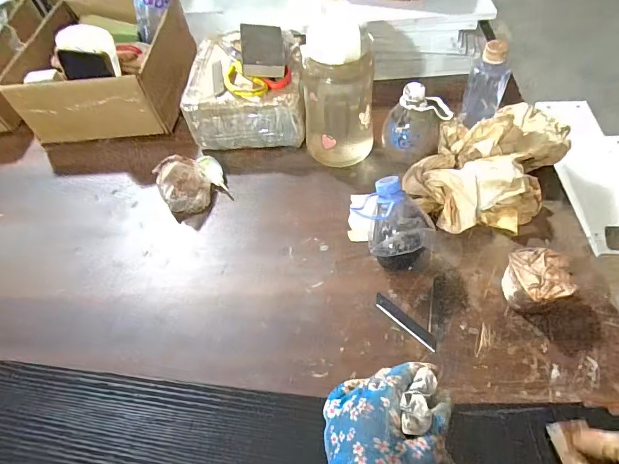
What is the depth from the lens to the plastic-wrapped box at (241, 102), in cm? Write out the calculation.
Edges: (180, 99), (303, 99)
True span parallel to the image plane ≈ 22.1 cm
Apparent span = 303 − 180 = 123 px
Focal length ≈ 400 px
Depth = focal length × true span / apparent span = 400 × 22.1 / 123 = 71.9 cm
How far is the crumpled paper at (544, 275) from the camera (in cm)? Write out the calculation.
Edges: (501, 286), (578, 286)
True span parallel to the image plane ≈ 9.9 cm
Apparent span = 578 − 501 = 77 px
Depth = focal length × true span / apparent span = 400 × 9.9 / 77 = 51.4 cm
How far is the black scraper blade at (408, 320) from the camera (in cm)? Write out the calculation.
Edges: (376, 297), (436, 348)
True span parallel to the image plane ≈ 10.4 cm
Apparent span = √((436 − 376)² + (348 − 297)²) = 79 px
Depth = focal length × true span / apparent span = 400 × 10.4 / 79 = 52.7 cm
